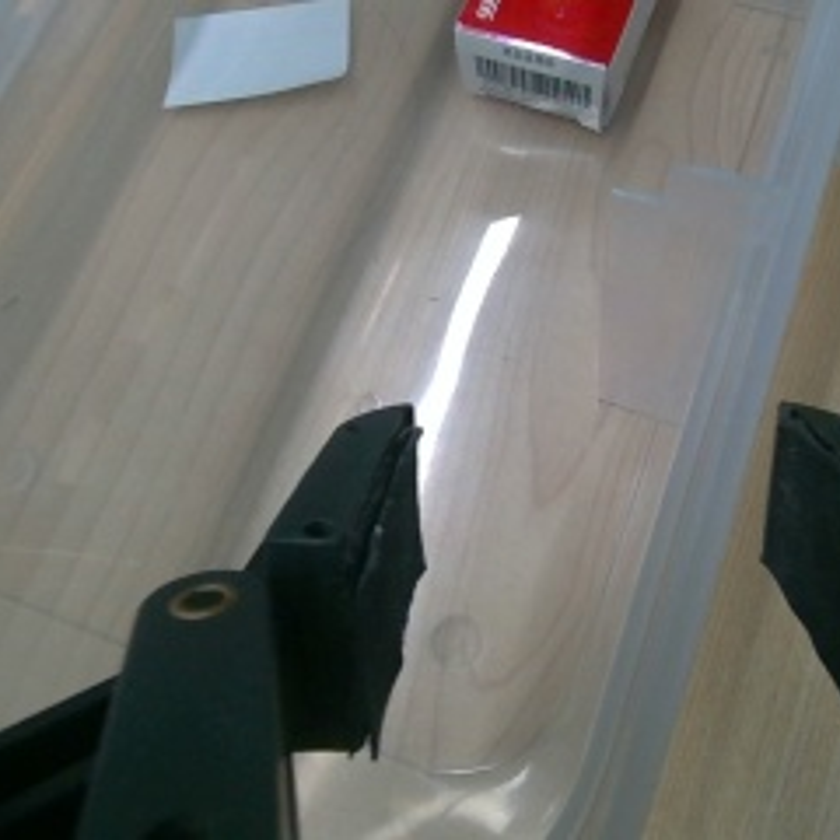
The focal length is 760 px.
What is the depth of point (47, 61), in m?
0.22
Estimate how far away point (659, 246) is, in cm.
19.0
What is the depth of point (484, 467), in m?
0.18
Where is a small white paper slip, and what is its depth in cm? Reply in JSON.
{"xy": [253, 50], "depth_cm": 21.5}
